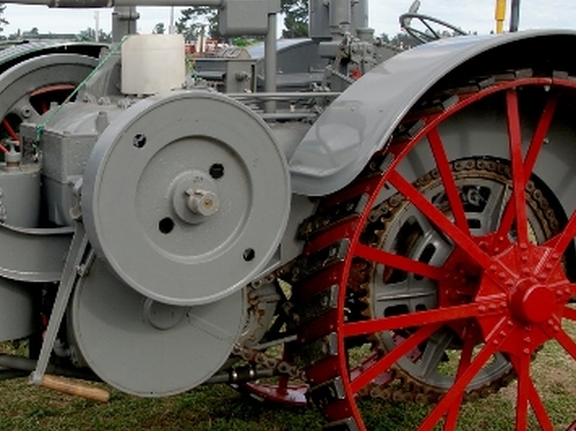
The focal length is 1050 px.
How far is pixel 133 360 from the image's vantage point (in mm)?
3160

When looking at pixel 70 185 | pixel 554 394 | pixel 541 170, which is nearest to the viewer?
pixel 70 185

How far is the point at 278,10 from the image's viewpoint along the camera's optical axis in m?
3.68

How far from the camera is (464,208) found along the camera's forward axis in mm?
3853

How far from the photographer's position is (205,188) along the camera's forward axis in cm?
295

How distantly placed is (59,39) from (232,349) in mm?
3579

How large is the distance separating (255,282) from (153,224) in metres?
0.59

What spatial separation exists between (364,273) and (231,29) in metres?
0.96

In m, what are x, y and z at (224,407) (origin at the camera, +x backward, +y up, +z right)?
(-4.46, -0.81, -0.27)

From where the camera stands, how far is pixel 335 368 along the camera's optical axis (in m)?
3.28

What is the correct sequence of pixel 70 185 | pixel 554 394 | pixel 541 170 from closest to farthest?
pixel 70 185
pixel 541 170
pixel 554 394

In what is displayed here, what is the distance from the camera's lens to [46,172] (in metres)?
3.27

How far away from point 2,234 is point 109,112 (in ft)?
1.70

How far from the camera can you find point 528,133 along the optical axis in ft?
12.4

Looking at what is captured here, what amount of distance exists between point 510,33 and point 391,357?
3.48ft

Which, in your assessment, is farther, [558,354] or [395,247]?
[558,354]

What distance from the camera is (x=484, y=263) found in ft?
11.5

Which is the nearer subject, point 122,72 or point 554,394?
point 122,72

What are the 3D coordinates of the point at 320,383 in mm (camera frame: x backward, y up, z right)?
(-3327, -517, 92)

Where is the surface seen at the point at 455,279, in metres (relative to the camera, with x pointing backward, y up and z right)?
(-3.69, -0.21, 0.55)

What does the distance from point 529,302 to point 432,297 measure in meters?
0.42

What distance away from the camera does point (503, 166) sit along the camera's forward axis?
3.83m
